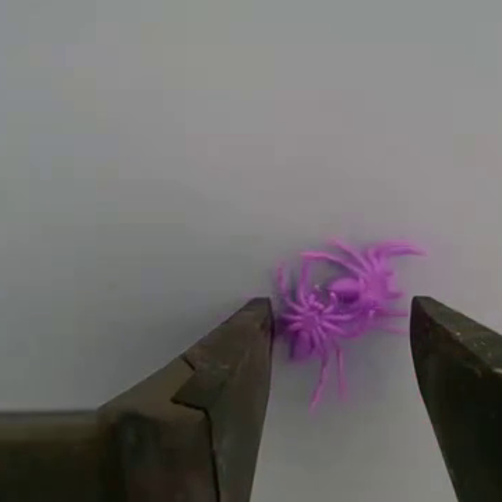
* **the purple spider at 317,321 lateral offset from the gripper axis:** 0.6 cm left
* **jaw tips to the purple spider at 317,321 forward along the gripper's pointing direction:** 0.5 cm
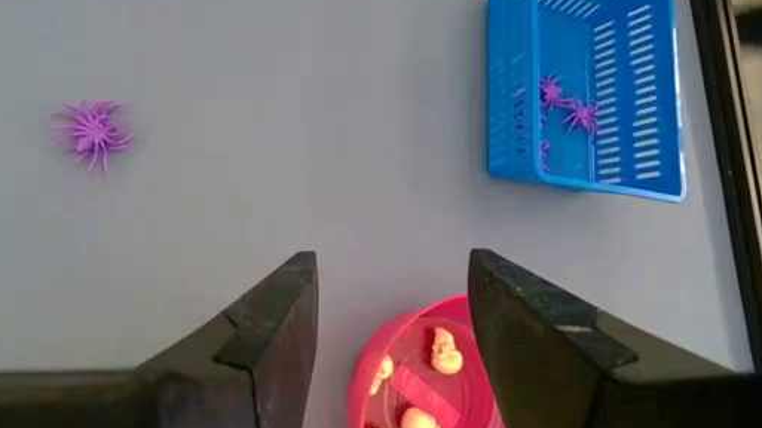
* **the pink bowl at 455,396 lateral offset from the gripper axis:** 4.8 cm right
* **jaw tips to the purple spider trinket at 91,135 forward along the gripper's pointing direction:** 11.9 cm
